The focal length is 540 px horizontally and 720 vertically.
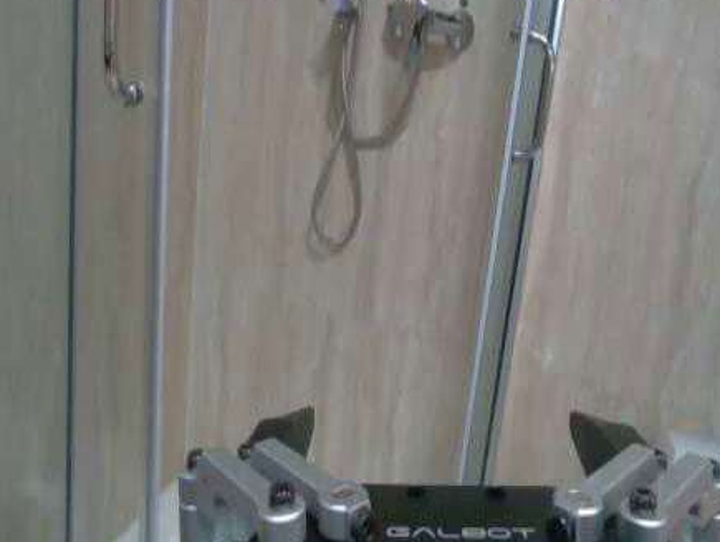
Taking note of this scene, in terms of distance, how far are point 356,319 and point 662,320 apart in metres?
0.761

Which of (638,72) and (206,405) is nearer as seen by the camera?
(638,72)

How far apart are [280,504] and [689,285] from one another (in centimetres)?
132.2

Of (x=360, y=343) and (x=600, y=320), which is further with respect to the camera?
(x=360, y=343)

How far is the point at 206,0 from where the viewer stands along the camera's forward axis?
4.617 feet

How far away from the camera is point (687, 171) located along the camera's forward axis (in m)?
1.169

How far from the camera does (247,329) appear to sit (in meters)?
1.530

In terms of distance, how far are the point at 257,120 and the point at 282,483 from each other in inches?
52.90

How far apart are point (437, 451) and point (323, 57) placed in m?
0.818

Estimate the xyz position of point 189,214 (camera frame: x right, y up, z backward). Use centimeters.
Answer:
(-44.7, 11.6, -149.6)

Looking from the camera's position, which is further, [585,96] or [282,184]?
[282,184]

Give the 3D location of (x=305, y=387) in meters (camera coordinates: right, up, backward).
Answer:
(-0.141, -0.234, -1.507)

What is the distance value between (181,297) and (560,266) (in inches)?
38.92

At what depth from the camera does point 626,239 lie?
122.7cm

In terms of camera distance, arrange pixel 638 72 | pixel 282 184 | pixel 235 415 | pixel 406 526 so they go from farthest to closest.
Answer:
pixel 235 415 → pixel 282 184 → pixel 638 72 → pixel 406 526

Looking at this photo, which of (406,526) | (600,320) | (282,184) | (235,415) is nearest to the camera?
(406,526)

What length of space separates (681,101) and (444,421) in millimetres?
816

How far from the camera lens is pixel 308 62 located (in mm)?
1376

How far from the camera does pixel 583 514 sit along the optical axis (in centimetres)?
13.7

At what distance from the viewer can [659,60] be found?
115.3 centimetres

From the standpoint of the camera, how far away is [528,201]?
2.966 feet

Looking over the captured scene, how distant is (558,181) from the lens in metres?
1.253

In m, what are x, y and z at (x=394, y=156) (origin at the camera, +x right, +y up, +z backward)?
(0.093, 0.217, -1.350)
